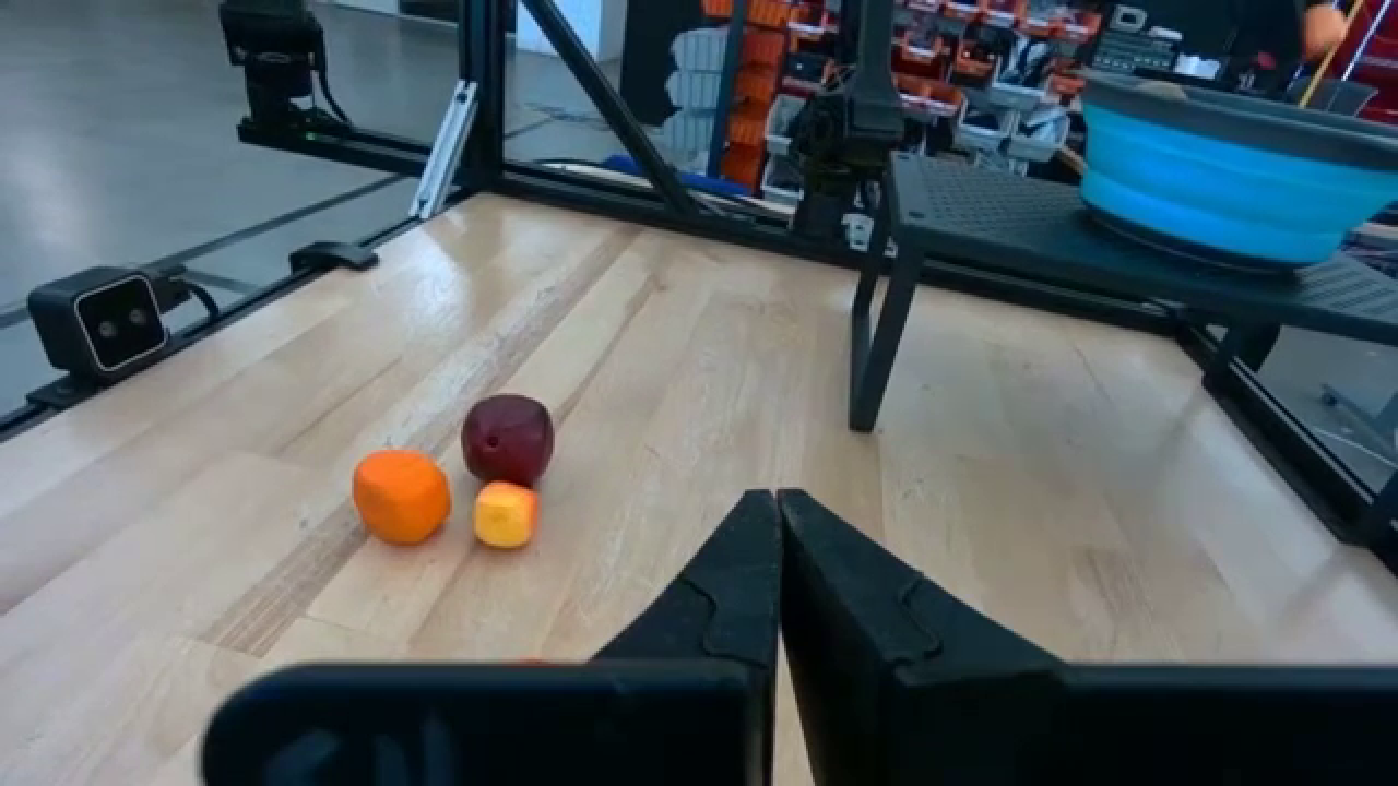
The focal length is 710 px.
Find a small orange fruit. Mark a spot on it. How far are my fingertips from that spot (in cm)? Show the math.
Where the fingertips would meet: at (771, 517), depth ≈ 10.9 cm
Small orange fruit: at (400, 481), depth ≈ 30.3 cm
Forward = object depth - fingertip depth = 30.3 - 10.9 = 19.4 cm
Right of the fingertips ≈ -14.1 cm
Down from the fingertips ≈ 1.8 cm
Total distance = √(forward² + right² + down²) = √(19.4² + (-14.1)² + 1.8²) = 24.1 cm
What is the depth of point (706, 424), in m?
0.439
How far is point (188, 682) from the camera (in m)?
0.246
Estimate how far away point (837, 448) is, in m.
0.438
